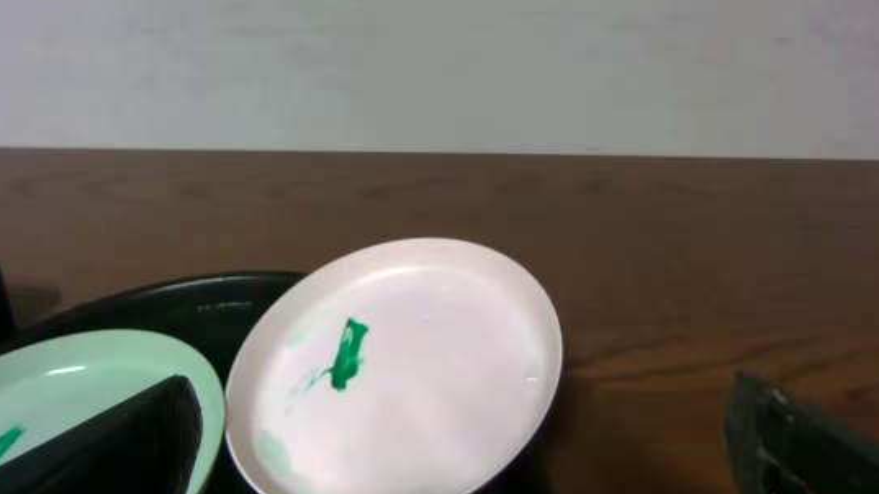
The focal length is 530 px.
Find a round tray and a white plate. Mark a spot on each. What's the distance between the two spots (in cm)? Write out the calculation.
Round tray: pixel (202, 309), depth: about 36.4 cm
White plate: pixel (377, 450), depth: about 25.9 cm
Gap across the image: about 14.4 cm
Depth gap = 36.4 - 25.9 = 10.5 cm
Total distance = sqrt(gap across the image^2 + depth gap^2) = sqrt(14.4^2 + 10.5^2) = 17.8 cm
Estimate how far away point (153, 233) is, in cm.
46.8
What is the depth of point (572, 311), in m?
0.365
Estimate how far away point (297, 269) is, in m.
0.416
